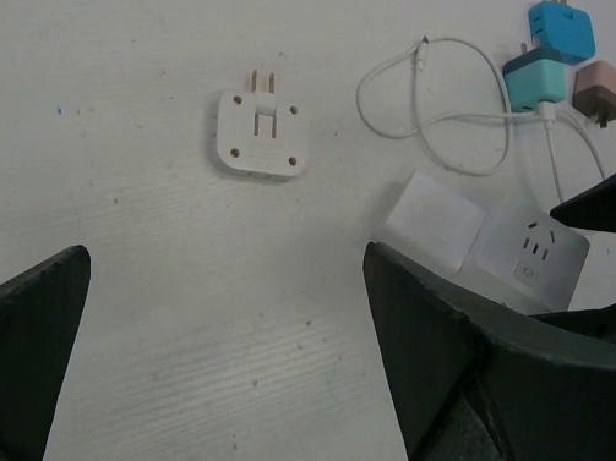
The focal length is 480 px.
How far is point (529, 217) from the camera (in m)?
0.303
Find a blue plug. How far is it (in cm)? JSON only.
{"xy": [559, 31], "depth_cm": 44.3}
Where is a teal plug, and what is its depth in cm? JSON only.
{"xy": [535, 80], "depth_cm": 39.2}
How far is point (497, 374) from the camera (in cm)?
7.0
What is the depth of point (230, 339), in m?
0.289
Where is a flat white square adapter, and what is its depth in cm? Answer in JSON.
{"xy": [263, 130], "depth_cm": 31.1}
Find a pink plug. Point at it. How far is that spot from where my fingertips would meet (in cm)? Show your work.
Where the fingertips would meet: pixel (227, 250), depth ≈ 14.8 cm
Pink plug: pixel (599, 91), depth ≈ 43.1 cm
Forward = object depth - fingertip depth = 43.1 - 14.8 = 28.3 cm
Right of the fingertips ≈ 32.4 cm
Down from the fingertips ≈ -9.8 cm
Total distance = sqrt(forward^2 + right^2 + down^2) = sqrt(28.3^2 + 32.4^2 + (-9.8)^2) = 44.1 cm
